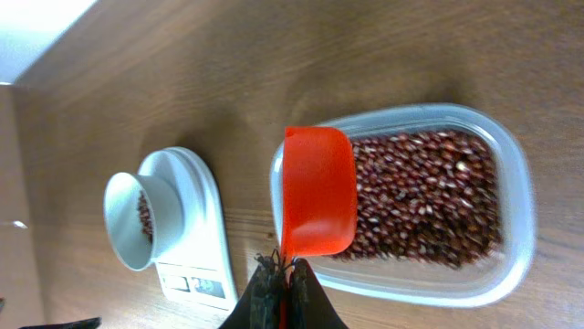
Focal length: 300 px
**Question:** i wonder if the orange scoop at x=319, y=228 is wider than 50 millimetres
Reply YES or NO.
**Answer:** NO

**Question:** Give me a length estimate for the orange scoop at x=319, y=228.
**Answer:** 47 millimetres

